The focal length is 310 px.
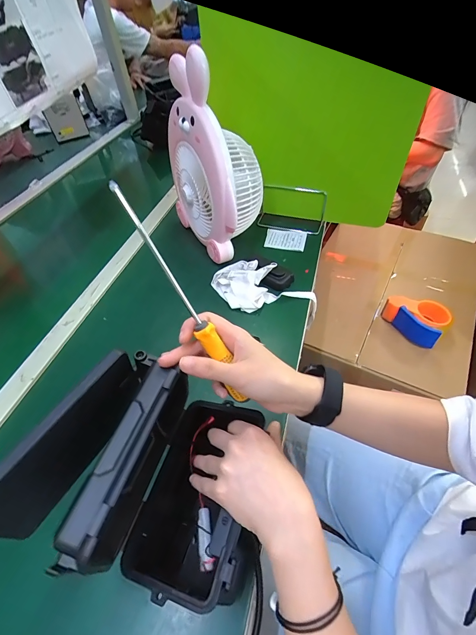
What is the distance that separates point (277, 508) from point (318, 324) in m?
0.575

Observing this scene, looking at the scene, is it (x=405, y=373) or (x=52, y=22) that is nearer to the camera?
(x=52, y=22)

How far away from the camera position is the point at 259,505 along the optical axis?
0.271 metres

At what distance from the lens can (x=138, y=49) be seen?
5.328ft

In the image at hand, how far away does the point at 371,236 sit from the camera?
962 mm

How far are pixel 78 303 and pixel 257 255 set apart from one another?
369 mm

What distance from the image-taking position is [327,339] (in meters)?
0.769

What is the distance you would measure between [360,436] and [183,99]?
58.7cm

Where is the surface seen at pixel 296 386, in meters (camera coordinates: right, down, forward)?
(0.057, 0.067, 0.304)

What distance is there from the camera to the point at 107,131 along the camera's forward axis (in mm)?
1281

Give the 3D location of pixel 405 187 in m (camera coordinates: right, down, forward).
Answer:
(0.568, -0.441, 1.058)

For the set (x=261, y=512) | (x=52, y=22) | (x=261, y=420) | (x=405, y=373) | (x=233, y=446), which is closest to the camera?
(x=261, y=512)

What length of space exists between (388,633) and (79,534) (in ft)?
1.355

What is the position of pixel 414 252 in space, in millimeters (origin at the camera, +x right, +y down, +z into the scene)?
(554, -205, 979)

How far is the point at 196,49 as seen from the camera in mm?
457

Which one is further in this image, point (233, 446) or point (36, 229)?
point (36, 229)

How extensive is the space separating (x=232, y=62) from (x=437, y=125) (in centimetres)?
73.1

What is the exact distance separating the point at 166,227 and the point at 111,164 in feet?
3.224

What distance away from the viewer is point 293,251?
67.3 centimetres

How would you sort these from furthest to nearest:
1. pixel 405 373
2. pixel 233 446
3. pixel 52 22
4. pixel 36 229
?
pixel 36 229 → pixel 405 373 → pixel 52 22 → pixel 233 446

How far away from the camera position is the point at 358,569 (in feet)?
1.527

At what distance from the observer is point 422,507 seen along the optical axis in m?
0.456

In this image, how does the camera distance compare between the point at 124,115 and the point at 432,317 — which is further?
the point at 124,115
